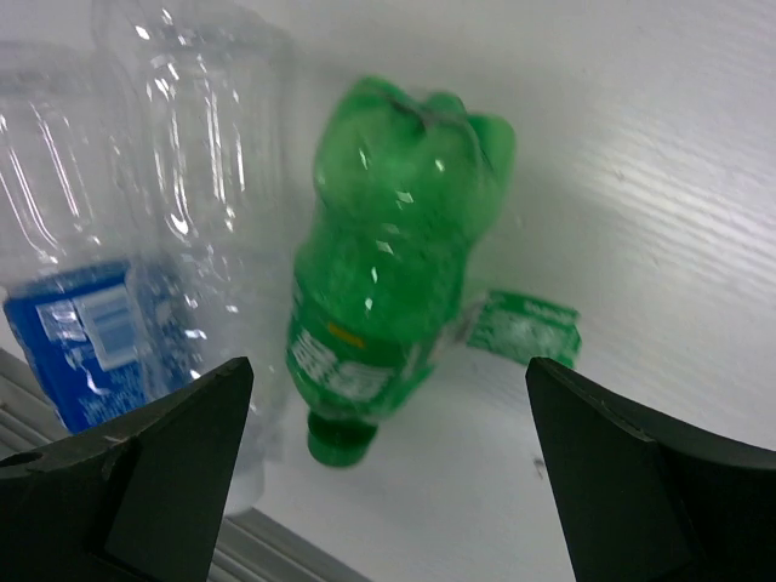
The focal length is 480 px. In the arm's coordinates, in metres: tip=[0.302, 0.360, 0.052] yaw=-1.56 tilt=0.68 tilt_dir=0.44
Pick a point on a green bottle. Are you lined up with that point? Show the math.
Green bottle: at (388, 268)
Going straight down, the gripper lands at: (393, 362)
Offset right in the image ≈ -0.001 m
Offset up in the image ≈ 0.031 m
Image right, in the arm's axes = (cos(yaw), sin(yaw)) = (cos(-1.56), sin(-1.56)) = (0.011, -1.000)
Image up, in the arm's axes = (-sin(yaw), cos(yaw)) = (1.000, 0.011)
Move = offset right * image right + offset up * image up = -0.001 * (0.011, -1.000) + 0.031 * (1.000, 0.011) = (0.031, 0.001) m
Goal = tip + move = (0.302, 0.360) + (0.031, 0.001) = (0.333, 0.361) m
Length of the move = sqrt(0.031^2 + 0.001^2) = 0.031 m
Lined up (within 0.02 m)? 0.031 >= 0.02, so no
